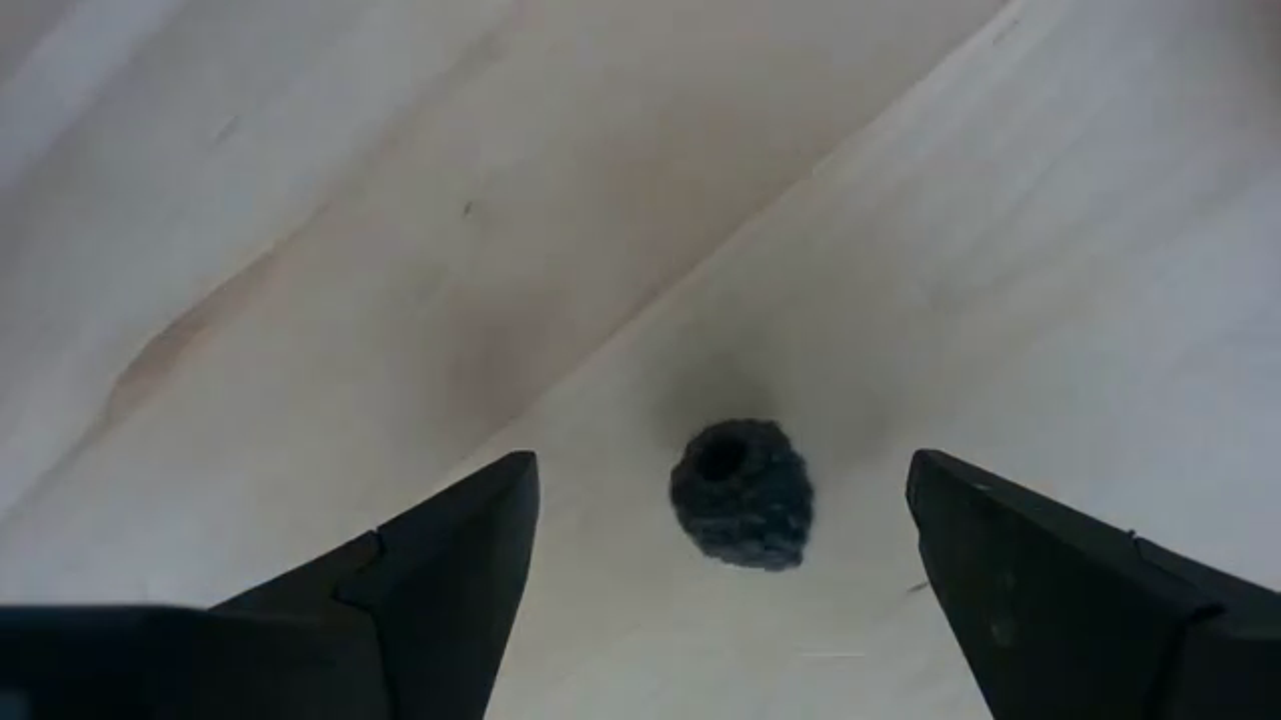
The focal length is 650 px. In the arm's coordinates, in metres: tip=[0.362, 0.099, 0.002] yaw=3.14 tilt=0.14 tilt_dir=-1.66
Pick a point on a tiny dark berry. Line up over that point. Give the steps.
Tiny dark berry: pixel (741, 493)
Where the gripper would land: (705, 479)
Offset right in the picture ≈ 0.004 m
Offset up in the picture ≈ 0.001 m
Picture right, in the arm's axes = (cos(yaw), sin(yaw)) = (cos(3.14), sin(3.14)) = (-1.000, 0.002)
Picture up, in the arm's axes = (-sin(yaw), cos(yaw)) = (-0.002, -1.000)
Move = offset right × picture right + offset up × picture up = 0.004 × (-1.000, 0.002) + 0.001 × (-0.002, -1.000) = (-0.004, -0.001) m
Target = tip + move = (0.362, 0.099) + (-0.004, -0.001) = (0.358, 0.098) m
Distance to move = √((-0.004)² + (-0.001)²) = 0.004 m
Already lined up (within 0.02 m)? 0.004 < 0.02, so yes
